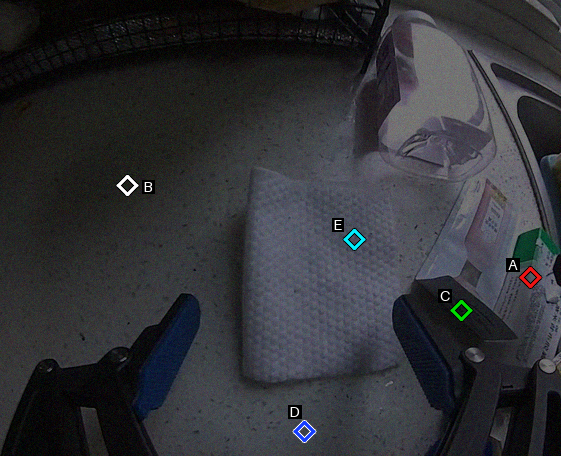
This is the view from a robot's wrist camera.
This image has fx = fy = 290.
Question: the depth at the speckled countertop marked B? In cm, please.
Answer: 13.7 centimeters.

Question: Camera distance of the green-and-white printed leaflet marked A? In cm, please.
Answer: 12.0 centimeters.

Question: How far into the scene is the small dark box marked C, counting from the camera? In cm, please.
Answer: 11.6 centimeters.

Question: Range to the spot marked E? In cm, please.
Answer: 13.5 centimeters.

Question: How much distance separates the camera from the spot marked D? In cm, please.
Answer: 11.0 centimeters.

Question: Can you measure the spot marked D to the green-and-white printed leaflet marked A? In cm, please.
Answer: 15.6 centimeters.

